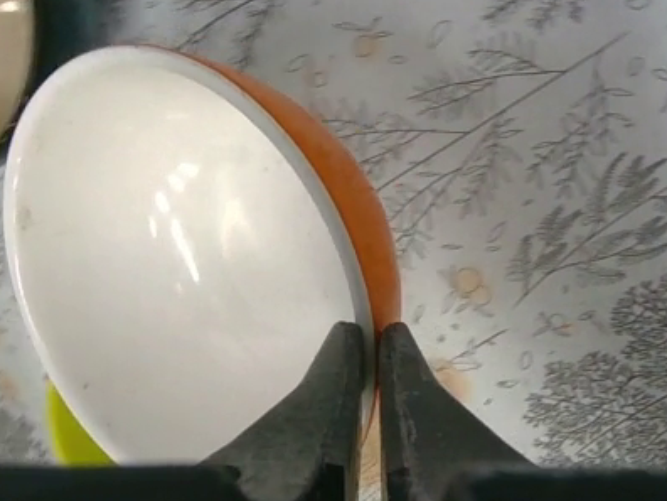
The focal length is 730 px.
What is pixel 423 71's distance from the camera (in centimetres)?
26.9

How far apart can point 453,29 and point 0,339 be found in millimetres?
278

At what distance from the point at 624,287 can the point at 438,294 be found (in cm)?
6.9

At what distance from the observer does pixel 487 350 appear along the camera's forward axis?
11.01 inches

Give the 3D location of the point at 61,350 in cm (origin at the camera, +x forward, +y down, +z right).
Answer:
(20.3, 2.7, -7.4)

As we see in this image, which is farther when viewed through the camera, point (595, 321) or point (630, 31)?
point (595, 321)

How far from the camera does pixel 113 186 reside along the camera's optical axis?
19.3 centimetres

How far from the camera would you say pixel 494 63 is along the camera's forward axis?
25.8cm

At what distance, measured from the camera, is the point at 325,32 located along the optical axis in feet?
0.93

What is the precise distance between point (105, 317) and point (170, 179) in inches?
1.73

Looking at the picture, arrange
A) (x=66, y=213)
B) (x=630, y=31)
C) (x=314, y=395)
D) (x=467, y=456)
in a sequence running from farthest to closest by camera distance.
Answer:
(x=630, y=31) → (x=66, y=213) → (x=314, y=395) → (x=467, y=456)

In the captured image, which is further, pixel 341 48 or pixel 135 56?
pixel 341 48

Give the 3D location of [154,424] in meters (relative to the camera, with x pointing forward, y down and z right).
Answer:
(0.204, 0.048, -0.049)

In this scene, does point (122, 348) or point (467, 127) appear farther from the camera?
point (467, 127)

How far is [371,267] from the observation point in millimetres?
143

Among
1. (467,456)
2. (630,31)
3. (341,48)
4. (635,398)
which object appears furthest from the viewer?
(341,48)

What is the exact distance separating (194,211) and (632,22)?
0.16 metres

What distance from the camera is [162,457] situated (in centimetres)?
20.0

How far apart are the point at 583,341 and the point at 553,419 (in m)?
0.03

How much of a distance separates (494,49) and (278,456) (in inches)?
8.28

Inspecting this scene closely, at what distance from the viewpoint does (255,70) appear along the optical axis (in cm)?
29.7

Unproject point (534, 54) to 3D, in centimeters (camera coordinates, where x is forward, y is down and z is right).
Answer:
(25.2, -6.9, 7.1)

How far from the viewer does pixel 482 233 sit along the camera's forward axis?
0.27m
